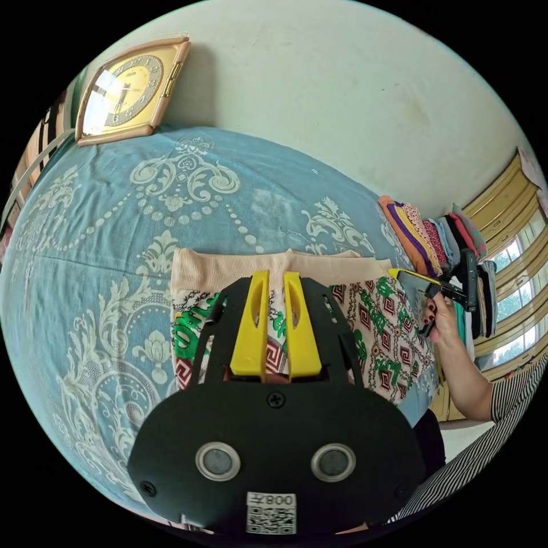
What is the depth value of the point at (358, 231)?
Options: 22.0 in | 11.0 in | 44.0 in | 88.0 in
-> 22.0 in
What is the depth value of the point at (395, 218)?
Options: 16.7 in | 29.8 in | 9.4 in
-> 29.8 in
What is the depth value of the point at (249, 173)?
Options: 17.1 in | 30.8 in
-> 17.1 in
